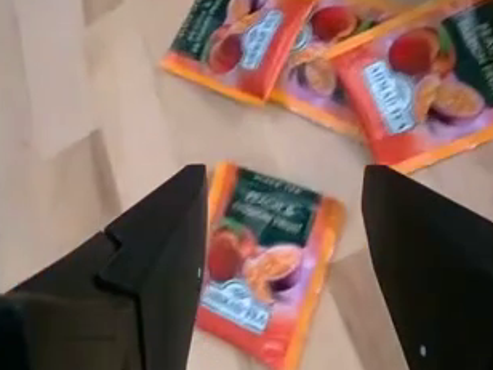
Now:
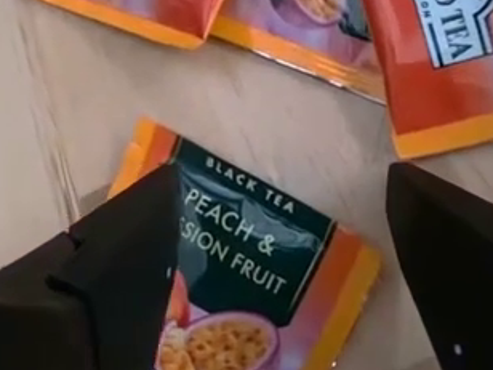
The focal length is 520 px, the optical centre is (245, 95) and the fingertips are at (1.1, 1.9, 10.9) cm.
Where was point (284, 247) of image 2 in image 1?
[297, 211]
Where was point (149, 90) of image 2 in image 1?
[235, 128]
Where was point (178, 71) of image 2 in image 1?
[249, 117]
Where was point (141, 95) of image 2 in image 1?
[231, 131]
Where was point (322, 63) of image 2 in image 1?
[322, 115]
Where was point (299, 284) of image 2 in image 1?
[307, 226]
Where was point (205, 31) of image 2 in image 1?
[265, 97]
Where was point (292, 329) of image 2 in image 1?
[307, 248]
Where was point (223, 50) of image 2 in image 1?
[273, 107]
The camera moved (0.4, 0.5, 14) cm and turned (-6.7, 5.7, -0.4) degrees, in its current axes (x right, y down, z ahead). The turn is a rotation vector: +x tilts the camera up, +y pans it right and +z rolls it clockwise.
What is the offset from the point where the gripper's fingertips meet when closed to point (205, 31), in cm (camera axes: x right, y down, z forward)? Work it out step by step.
In image 1: (265, 97)
Lens distortion: too large to triangulate
Estimated depth ≈ 10.8 cm
Right of the camera = (x − centre x) × depth ÷ focal length = (205 − 245) × 10.8 ÷ 520 = -0.8 cm
Down from the camera = (y − centre y) × depth ÷ focal length = (31 − 95) × 10.8 ÷ 520 = -1.3 cm
From the fingertips = (right, down, depth) − fingertips = (-0.8, -1.3, 10.8) − (1.1, 1.9, 10.9) = (-1.9, -3.2, -0.1) cm
Between the fingers? no
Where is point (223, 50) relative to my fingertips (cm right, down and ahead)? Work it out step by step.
In image 1: (273, 107)
Lens distortion: too large to triangulate
Estimated depth ≈ 11.2 cm
Right of the camera = (x − centre x) × depth ÷ focal length = (223 − 245) × 11.2 ÷ 520 = -0.5 cm
Down from the camera = (y − centre y) × depth ÷ focal length = (50 − 95) × 11.2 ÷ 520 = -1.0 cm
From the fingertips = (right, down, depth) − fingertips = (-0.5, -1.0, 11.2) − (1.1, 1.9, 10.9) = (-1.6, -2.9, 0.3) cm
Between the fingers? no
